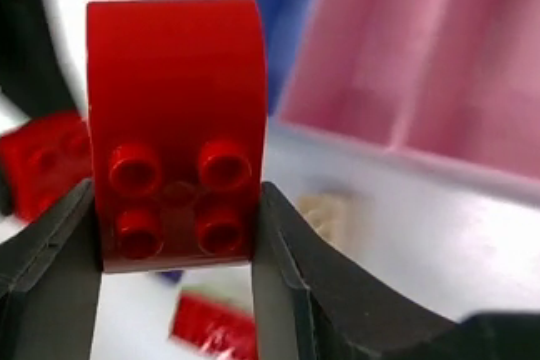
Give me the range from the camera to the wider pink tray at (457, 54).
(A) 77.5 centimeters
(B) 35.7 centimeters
(B) 35.7 centimeters
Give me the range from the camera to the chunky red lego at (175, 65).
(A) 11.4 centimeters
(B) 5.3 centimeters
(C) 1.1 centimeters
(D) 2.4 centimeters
(A) 11.4 centimeters
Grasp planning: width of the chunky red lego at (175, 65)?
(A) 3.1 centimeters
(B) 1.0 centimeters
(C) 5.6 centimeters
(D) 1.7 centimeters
(A) 3.1 centimeters
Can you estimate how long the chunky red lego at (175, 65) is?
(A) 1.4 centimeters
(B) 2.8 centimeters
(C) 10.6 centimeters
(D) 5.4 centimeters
(D) 5.4 centimeters
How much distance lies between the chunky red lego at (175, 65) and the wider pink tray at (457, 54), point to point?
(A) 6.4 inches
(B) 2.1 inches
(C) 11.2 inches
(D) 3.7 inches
(C) 11.2 inches
